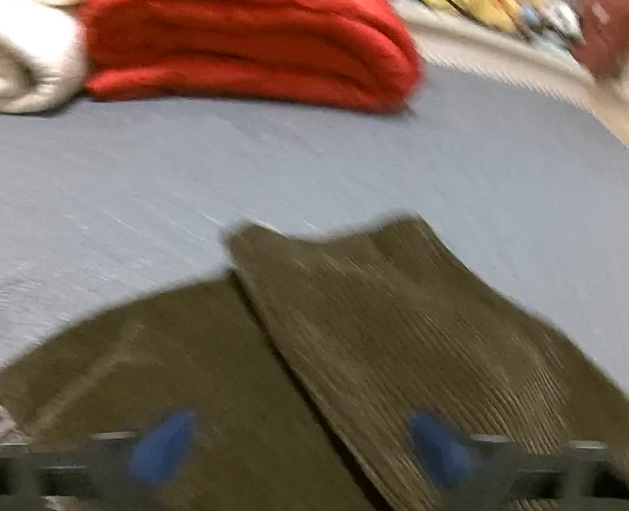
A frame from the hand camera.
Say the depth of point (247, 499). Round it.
22 cm or so.

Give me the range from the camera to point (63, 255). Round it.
Around 36 cm.

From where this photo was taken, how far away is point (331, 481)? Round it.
Roughly 24 cm.

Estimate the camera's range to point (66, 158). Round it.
50 cm, roughly.

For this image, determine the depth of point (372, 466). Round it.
It's roughly 22 cm from the lens.

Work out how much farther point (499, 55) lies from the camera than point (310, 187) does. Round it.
66 cm.

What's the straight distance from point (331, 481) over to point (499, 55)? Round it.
~132 cm

